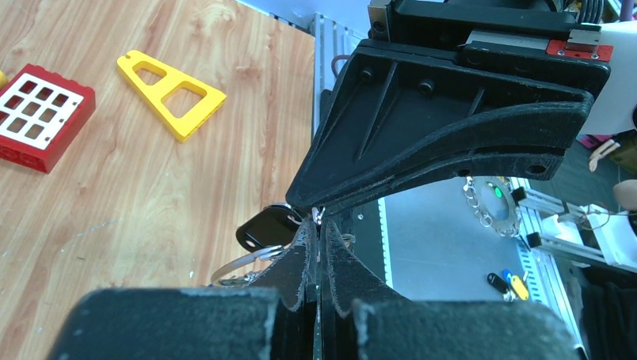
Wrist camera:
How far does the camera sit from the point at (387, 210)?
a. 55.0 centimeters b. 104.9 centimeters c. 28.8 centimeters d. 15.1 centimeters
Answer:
a.
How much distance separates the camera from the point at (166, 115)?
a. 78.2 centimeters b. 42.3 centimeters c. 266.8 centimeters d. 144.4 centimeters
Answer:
b.
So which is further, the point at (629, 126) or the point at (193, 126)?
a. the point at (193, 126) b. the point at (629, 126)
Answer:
a.
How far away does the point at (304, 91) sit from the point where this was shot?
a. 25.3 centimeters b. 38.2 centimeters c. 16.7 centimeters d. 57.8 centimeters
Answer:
d.
